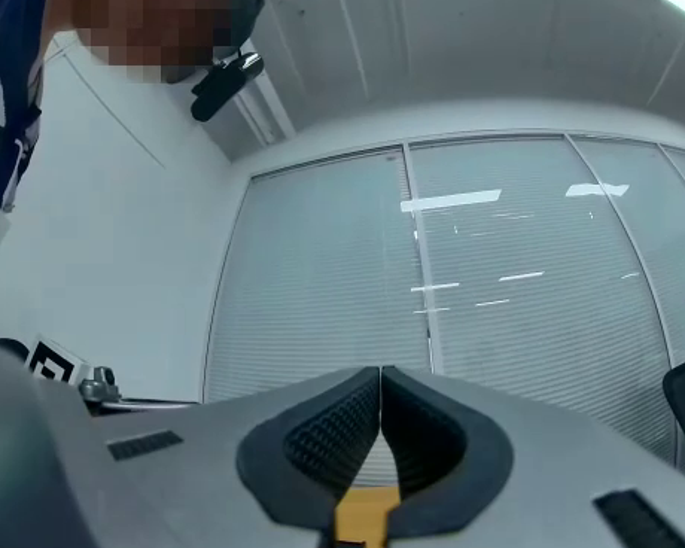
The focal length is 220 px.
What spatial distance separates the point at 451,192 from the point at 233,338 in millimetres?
1278

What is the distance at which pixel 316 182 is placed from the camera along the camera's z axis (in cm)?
126.7

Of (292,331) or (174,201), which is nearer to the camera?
(292,331)

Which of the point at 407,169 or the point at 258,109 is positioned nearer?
the point at 407,169

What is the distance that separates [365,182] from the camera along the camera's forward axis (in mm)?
1156

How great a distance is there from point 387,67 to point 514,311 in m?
2.166

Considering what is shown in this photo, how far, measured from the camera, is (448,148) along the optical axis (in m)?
1.070

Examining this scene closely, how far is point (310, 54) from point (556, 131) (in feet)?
6.503

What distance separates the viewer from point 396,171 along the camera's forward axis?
1119 millimetres

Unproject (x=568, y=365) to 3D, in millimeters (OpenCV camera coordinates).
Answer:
(810, 362, 555)

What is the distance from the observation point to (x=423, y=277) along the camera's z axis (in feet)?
2.844

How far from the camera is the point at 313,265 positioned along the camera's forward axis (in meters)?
1.060

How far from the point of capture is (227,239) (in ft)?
4.268

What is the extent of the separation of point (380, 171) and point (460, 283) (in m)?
0.748

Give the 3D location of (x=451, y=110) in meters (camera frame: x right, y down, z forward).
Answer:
(0.701, -1.096, 1.168)

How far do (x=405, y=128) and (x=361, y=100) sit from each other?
0.586 meters

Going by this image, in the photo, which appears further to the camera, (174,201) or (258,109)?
(258,109)

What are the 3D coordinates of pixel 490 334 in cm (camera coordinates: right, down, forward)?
(53.5, 23.2, 70.6)

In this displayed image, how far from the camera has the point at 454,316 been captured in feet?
2.538

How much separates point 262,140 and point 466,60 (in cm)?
187.5

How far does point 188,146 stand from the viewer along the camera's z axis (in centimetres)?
125.0
